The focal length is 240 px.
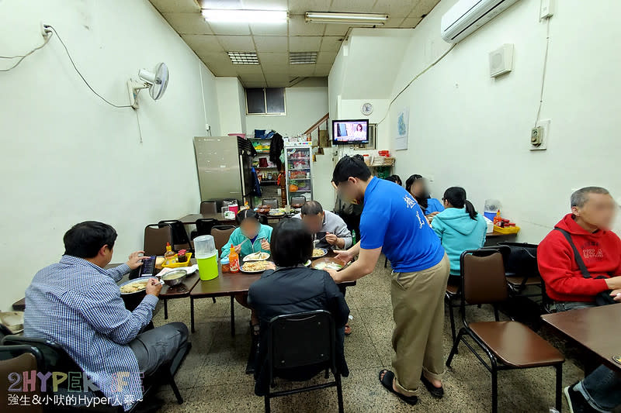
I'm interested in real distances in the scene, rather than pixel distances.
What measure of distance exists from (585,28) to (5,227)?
445 centimetres

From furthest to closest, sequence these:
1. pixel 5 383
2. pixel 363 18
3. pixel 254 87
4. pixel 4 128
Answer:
pixel 254 87, pixel 363 18, pixel 4 128, pixel 5 383

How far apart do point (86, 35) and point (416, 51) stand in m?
4.60

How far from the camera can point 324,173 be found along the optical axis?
645cm

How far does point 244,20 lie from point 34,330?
460cm

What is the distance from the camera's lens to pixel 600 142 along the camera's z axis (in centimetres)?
184

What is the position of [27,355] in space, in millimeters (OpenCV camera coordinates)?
(-1079, 568, 915)

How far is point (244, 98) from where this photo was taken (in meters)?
7.20

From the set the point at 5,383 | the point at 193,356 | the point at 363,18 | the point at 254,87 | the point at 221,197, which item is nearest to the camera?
the point at 5,383

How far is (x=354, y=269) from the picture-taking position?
141cm

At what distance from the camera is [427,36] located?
392 centimetres

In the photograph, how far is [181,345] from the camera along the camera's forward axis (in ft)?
5.47

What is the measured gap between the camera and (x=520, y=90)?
95.2 inches

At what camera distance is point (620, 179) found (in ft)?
5.71

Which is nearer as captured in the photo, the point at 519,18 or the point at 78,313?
the point at 78,313

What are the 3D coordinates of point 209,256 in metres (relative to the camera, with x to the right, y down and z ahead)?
(-0.69, 0.35, 1.66)

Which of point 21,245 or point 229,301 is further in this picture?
point 229,301

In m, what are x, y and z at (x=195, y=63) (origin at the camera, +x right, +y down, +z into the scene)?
(-2.37, -2.94, 4.93)

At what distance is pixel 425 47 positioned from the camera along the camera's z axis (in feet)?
13.0

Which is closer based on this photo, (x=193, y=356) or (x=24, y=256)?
(x=24, y=256)

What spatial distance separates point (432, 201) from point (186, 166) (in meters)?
4.25

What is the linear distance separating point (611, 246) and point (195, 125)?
5747mm

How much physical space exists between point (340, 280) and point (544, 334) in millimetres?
2205
